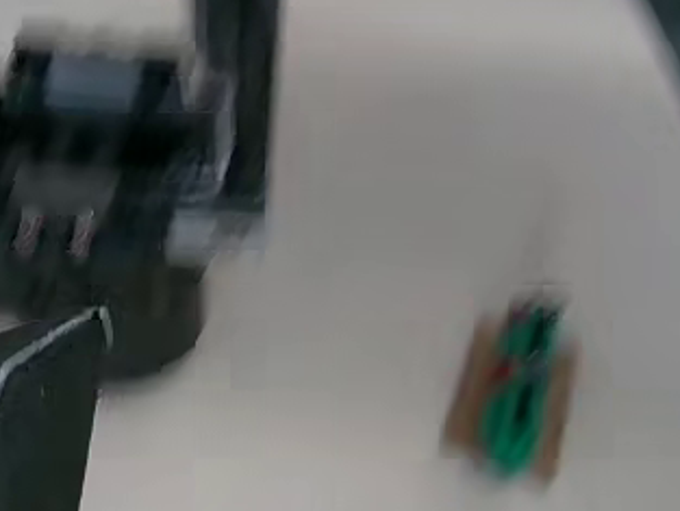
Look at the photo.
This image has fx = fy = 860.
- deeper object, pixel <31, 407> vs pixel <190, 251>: pixel <190, 251>
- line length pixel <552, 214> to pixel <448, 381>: 7.0 cm
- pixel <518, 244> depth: 25.2 cm
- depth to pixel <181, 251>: 17.0 cm
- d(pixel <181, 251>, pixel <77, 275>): 2.0 cm
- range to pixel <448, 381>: 22.2 cm
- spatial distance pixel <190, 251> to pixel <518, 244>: 11.5 cm
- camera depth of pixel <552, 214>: 26.1 cm
